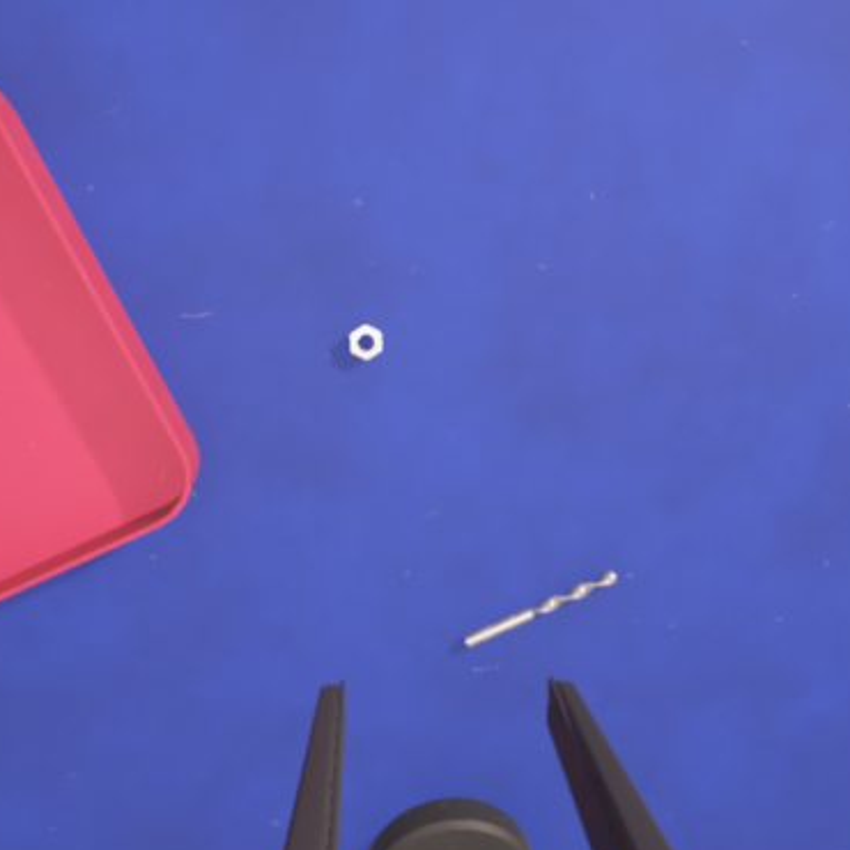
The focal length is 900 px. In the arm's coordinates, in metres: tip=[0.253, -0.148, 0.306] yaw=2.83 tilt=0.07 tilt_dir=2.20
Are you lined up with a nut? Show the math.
Nut: pixel (366, 352)
Going straight down, the gripper lands at: (360, 352)
Error right in the image ≈ 0.003 m
Error up in the image ≈ 0.000 m
Image right, in the arm's axes = (cos(yaw), sin(yaw)) = (cos(2.83), sin(2.83)) = (-0.952, 0.307)
Image up, in the arm's axes = (-sin(yaw), cos(yaw)) = (-0.307, -0.952)
Move = error right * image right + error up * image up = 0.003 * (-0.952, 0.307) + 0.000 * (-0.307, -0.952) = (-0.003, 0.001) m
New position = tip + move = (0.253, -0.148) + (-0.003, 0.001) = (0.250, -0.147) m
Distance to move = sqrt((-0.003)^2 + 0.001^2) = 0.003 m
Lined up (within 0.02 m)? 0.003 < 0.02, so yes
